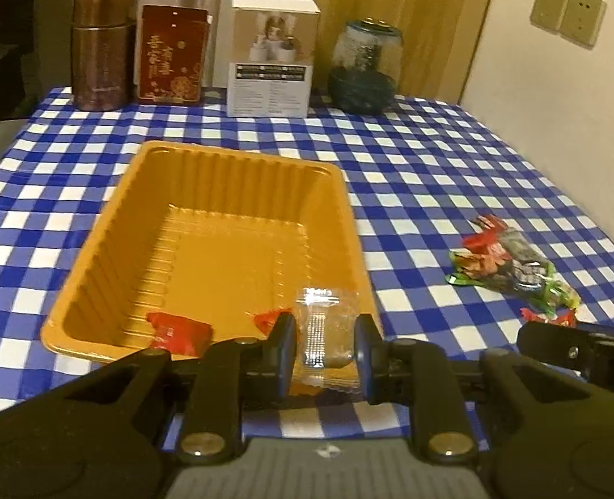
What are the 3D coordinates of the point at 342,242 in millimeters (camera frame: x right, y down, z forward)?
(30, -6, 358)

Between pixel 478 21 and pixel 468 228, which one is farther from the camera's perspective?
pixel 478 21

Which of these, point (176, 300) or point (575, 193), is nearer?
point (176, 300)

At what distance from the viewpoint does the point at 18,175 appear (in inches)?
17.11

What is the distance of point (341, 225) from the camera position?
370mm

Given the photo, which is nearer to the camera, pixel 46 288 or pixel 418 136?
pixel 46 288

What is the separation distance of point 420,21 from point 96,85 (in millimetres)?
627

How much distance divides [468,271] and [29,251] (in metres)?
0.440

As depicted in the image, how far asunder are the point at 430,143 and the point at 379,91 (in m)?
0.132

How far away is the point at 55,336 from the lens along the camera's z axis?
220 mm

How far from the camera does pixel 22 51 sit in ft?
2.109

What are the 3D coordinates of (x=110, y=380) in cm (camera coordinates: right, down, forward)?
(-4.2, 2.9, 8.2)

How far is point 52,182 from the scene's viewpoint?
43.7 centimetres

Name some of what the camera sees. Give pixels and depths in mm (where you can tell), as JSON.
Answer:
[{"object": "brown canister", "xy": [103, 49], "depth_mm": 547}, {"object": "dark glass jar", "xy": [367, 59]}, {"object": "white box", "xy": [274, 56], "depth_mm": 604}, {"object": "red tin", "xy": [172, 53], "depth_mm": 594}, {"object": "clear-wrapped brown biscuit", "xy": [326, 334]}]

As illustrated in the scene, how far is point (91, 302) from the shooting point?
0.268 m

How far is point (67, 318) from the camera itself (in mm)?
235

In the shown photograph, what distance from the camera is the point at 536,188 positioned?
62.2cm

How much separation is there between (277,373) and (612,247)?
62.6 cm
